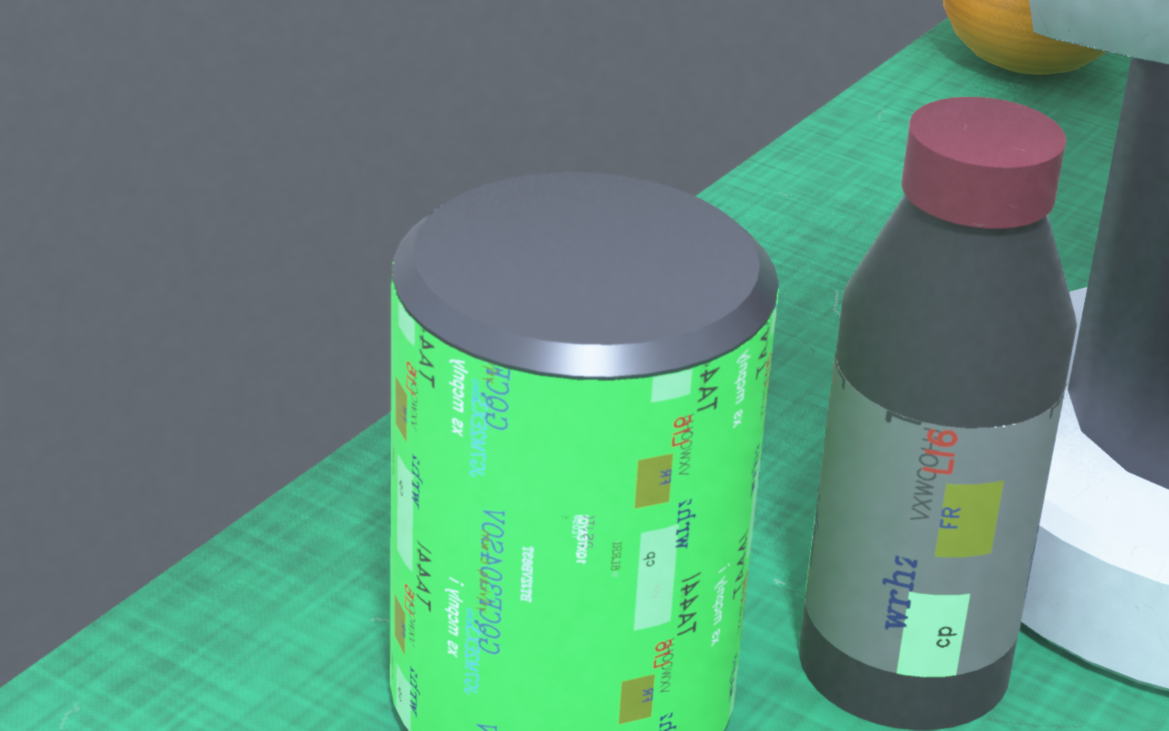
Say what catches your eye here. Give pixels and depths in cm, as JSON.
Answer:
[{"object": "bottle", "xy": [942, 425], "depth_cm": 45.4}]

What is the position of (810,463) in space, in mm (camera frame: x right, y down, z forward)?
(57, 25, 579)

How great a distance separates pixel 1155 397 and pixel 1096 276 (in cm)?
3.3

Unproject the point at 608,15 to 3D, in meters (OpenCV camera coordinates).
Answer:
(0.029, -0.424, 2.805)

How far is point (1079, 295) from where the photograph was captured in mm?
586

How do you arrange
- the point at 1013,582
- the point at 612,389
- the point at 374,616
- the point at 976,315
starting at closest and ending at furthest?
1. the point at 612,389
2. the point at 976,315
3. the point at 1013,582
4. the point at 374,616

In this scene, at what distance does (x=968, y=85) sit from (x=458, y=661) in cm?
38.0

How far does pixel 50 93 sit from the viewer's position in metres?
2.555

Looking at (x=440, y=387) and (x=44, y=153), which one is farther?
(x=44, y=153)

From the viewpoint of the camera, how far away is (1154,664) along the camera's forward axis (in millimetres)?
504

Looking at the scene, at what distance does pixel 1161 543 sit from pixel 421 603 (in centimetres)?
16.2

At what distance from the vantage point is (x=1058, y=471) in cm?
52.0

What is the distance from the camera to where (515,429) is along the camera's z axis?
0.421 meters

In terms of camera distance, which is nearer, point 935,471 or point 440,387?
point 440,387

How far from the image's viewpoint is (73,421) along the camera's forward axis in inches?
79.57

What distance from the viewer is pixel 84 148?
245.0 centimetres

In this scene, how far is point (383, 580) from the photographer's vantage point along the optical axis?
53.1 centimetres

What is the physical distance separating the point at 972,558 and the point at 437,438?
0.382 feet
